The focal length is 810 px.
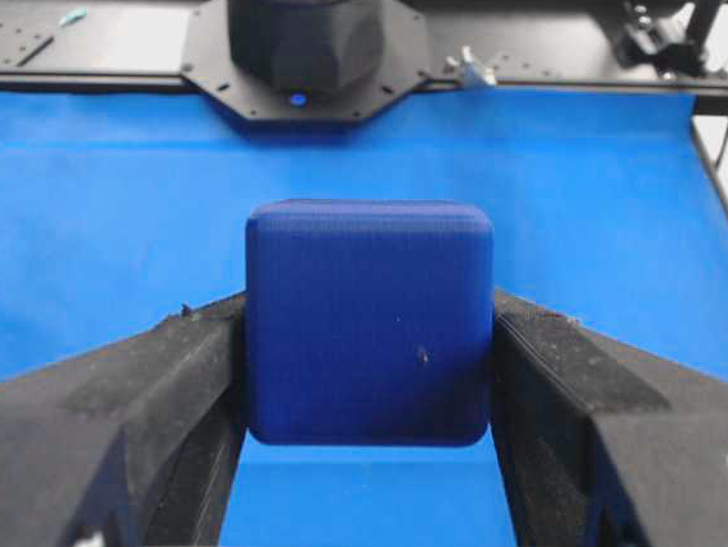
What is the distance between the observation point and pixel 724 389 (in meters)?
0.099

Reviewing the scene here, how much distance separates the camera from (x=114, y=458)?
9.4cm

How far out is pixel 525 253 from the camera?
1.840 feet

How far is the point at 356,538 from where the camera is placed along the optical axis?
0.427 metres

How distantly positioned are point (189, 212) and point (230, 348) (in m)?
0.443

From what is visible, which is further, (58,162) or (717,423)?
(58,162)

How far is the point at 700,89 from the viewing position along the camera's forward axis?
670 millimetres

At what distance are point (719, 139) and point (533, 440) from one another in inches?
23.40

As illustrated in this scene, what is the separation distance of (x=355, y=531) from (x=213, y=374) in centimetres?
32.1

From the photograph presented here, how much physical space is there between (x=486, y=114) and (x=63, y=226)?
32.7 cm

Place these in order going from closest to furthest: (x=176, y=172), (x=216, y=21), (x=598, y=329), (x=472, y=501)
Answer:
(x=472, y=501)
(x=598, y=329)
(x=176, y=172)
(x=216, y=21)

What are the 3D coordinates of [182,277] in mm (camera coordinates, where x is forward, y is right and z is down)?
(532, -119, 3)

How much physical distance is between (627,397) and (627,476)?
12 millimetres

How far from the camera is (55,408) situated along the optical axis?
3.77 inches

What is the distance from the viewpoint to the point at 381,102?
62.0cm

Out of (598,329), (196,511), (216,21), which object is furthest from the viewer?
(216,21)

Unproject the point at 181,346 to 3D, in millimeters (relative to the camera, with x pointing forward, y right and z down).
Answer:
(122, -27, 11)

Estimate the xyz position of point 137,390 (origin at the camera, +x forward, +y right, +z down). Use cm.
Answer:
(10.3, -2.9, 1.5)

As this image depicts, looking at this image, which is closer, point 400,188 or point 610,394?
point 610,394

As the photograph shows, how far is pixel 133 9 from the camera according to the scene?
2.388ft

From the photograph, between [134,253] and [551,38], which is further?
[551,38]

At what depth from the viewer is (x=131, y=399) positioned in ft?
0.329

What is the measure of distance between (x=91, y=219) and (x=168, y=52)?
0.199 m
